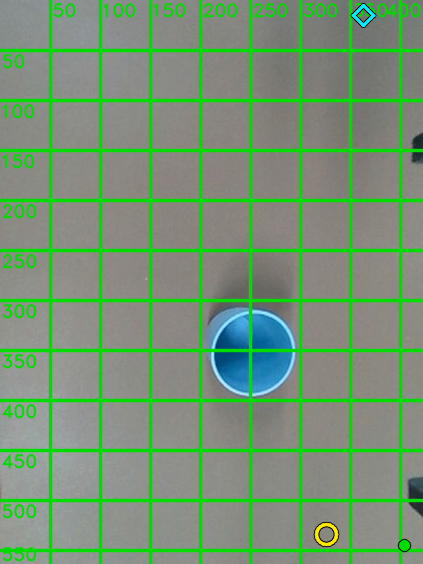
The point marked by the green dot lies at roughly 64 cm from the camera.
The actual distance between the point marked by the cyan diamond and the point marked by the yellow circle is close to 60 cm.
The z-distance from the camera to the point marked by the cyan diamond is 59 cm.
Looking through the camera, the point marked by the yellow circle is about 62 cm away.
